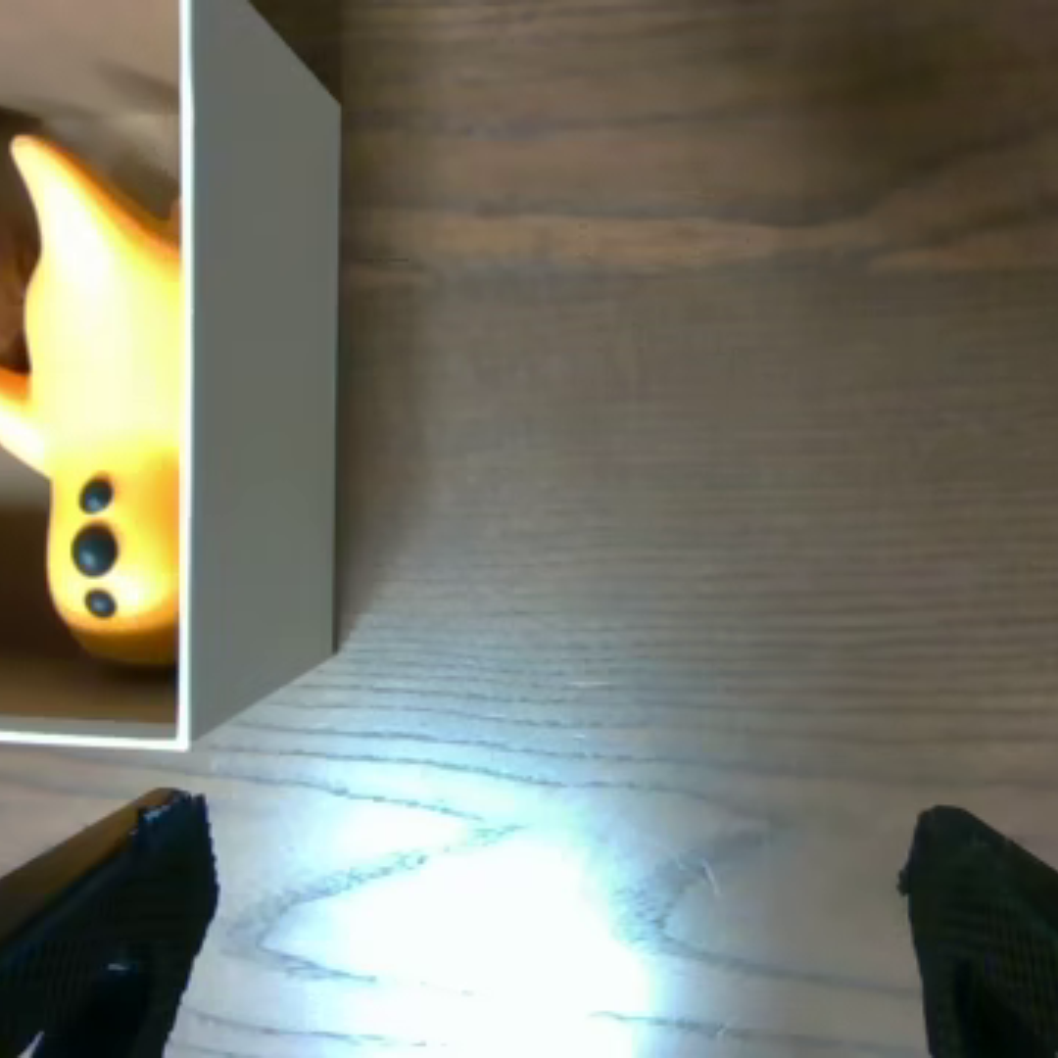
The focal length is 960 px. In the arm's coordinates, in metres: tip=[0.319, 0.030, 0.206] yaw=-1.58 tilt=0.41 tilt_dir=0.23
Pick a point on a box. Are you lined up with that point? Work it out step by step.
Box: pixel (260, 383)
Going straight down, the gripper lands at: (624, 613)
Error right in the picture ≈ -0.095 m
Error up in the picture ≈ 0.068 m
Picture right, in the arm's axes = (cos(yaw), sin(yaw)) = (cos(-1.58), sin(-1.58)) = (-0.009, -1.000)
Picture up, in the arm's axes = (-sin(yaw), cos(yaw)) = (1.000, -0.009)
Move = error right * picture right + error up * picture up = -0.095 * (-0.009, -1.000) + 0.068 * (1.000, -0.009) = (0.069, 0.094) m
Target = tip + move = (0.319, 0.030) + (0.069, 0.094) = (0.388, 0.124) m
Length of the move = sqrt(0.069^2 + 0.094^2) = 0.117 m
Lined up (within 0.02 m)? 0.117 >= 0.02, so no
